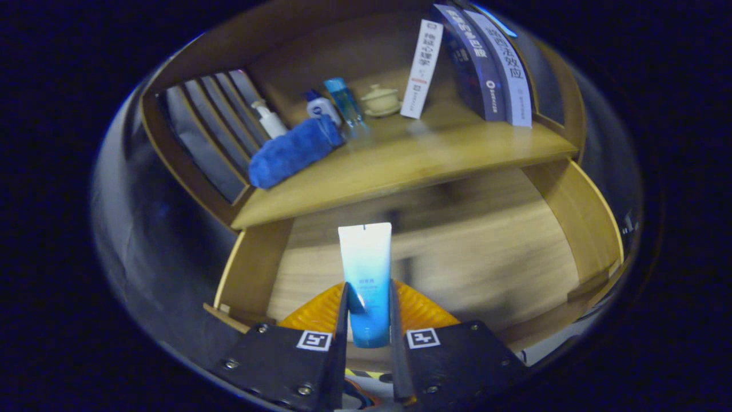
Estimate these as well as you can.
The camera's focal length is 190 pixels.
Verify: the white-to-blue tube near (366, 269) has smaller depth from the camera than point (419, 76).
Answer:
yes
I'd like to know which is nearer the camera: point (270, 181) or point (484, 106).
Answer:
point (484, 106)
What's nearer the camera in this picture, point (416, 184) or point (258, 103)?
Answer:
point (416, 184)
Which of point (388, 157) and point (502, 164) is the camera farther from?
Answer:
point (388, 157)
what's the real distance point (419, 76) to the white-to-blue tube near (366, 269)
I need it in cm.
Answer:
31.2 cm
